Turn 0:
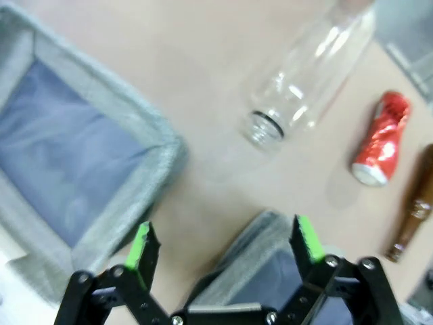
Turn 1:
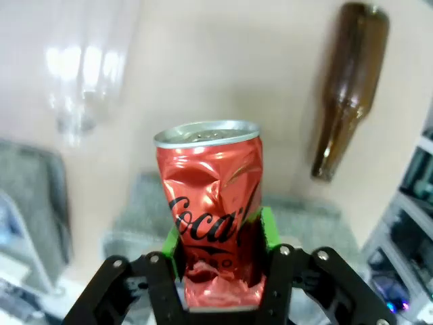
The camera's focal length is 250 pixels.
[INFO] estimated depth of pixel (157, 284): 0.088 meters.
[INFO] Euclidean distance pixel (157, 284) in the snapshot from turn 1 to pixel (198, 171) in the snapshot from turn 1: 0.051 meters.
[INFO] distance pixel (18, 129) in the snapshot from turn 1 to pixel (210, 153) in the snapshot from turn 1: 0.332 meters.
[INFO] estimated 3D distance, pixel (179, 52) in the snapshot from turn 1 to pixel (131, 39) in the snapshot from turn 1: 0.050 meters.
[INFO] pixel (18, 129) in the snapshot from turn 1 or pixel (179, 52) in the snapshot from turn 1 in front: Pixel (179, 52) in the snapshot from turn 1.
